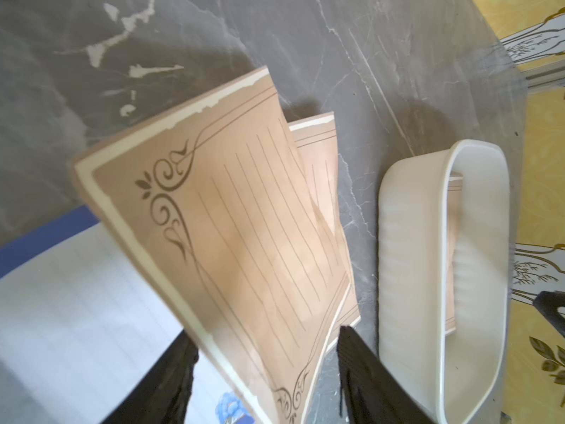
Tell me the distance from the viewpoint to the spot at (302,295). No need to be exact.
Approx. 0.16m.

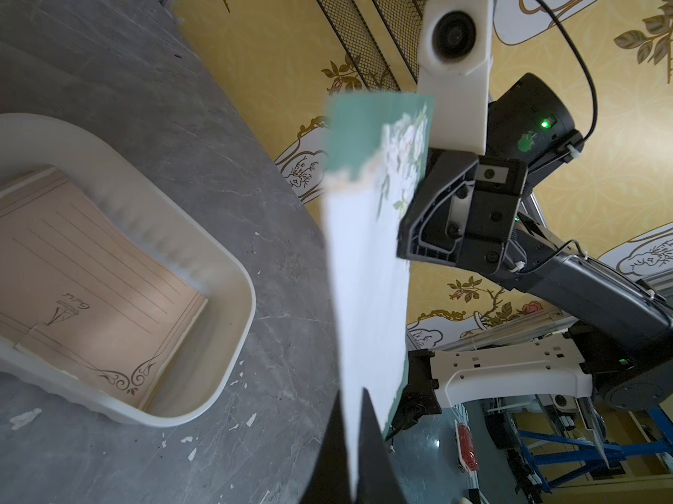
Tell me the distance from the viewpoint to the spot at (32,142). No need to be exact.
Approx. 0.25m.

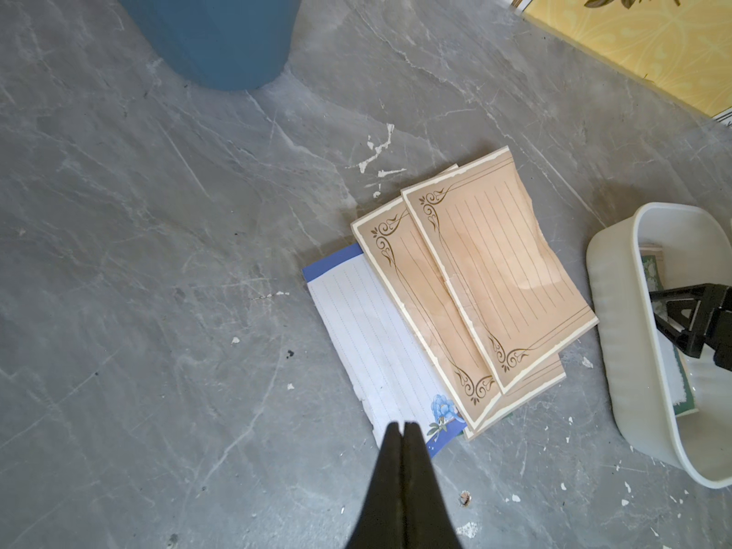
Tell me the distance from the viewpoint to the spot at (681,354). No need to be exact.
Approx. 0.32m.

